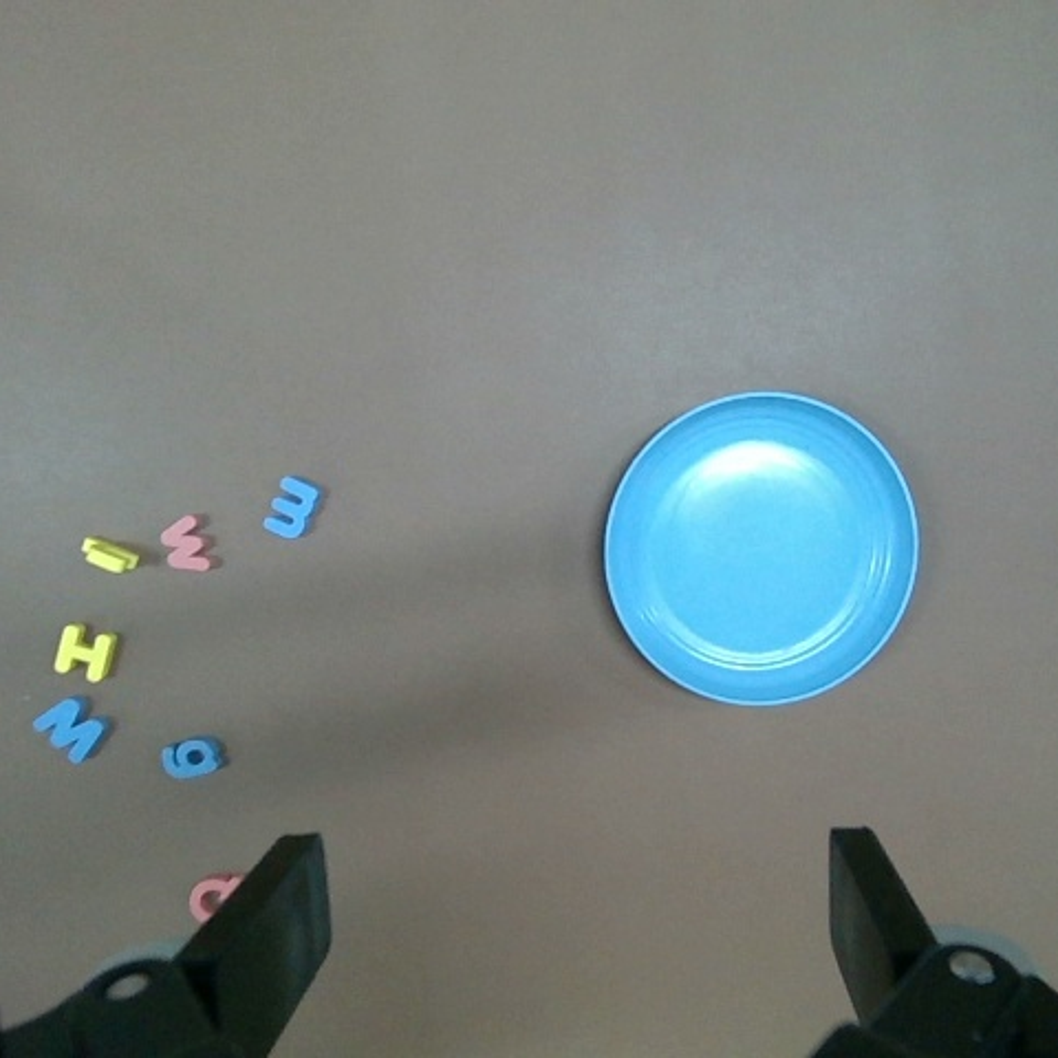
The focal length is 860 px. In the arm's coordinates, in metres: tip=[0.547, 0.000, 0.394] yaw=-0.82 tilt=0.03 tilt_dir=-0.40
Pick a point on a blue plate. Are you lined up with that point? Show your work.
Blue plate: pixel (761, 519)
Spot straight below the gripper: (599, 561)
Error right in the image ≈ 0.105 m
Error up in the image ≈ 0.026 m
Image right, in the arm's axes = (cos(yaw), sin(yaw)) = (cos(-0.82), sin(-0.82)) = (0.682, -0.731)
Image up, in the arm's axes = (-sin(yaw), cos(yaw)) = (0.731, 0.682)
Move = error right * image right + error up * image up = 0.105 * (0.682, -0.731) + 0.026 * (0.731, 0.682) = (0.091, -0.059) m
New position = tip + move = (0.547, 0.000) + (0.091, -0.059) = (0.638, -0.059) m
Length of the move = sqrt(0.091^2 + (-0.059)^2) = 0.108 m
Lined up (within 0.02 m)? 0.108 >= 0.02, so no
